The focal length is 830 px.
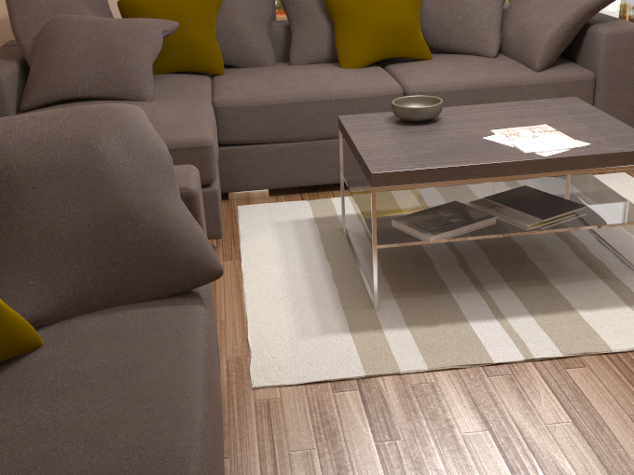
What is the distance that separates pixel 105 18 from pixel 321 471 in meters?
2.98

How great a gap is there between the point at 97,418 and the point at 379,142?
198 cm

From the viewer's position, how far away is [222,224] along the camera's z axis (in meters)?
4.12

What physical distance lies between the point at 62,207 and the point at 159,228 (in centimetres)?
25

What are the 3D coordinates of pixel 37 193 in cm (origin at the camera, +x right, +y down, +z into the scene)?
(-69, -11, 203)

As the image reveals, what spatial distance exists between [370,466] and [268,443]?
1.05 feet

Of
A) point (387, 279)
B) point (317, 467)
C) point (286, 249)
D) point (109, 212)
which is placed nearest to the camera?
point (109, 212)

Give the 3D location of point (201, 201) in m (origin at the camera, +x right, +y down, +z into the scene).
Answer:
(-0.34, -0.11, 2.45)

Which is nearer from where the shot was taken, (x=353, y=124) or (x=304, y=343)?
(x=304, y=343)

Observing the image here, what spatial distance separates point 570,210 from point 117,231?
1.93m

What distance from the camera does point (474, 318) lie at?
3.10m

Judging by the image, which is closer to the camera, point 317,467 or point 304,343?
point 317,467

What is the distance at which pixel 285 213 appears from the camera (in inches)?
166

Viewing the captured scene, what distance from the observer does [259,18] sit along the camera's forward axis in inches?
196

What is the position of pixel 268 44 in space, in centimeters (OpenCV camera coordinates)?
(-29, -116, 497)

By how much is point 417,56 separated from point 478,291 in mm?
1959

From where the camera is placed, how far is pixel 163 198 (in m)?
2.18

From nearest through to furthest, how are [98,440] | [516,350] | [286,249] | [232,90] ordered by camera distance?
[98,440], [516,350], [286,249], [232,90]

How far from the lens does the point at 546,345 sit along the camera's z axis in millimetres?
2889

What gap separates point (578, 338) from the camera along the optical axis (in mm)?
2919

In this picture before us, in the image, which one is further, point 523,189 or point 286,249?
point 286,249

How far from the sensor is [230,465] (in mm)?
2362

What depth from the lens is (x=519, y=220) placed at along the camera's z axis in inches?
128
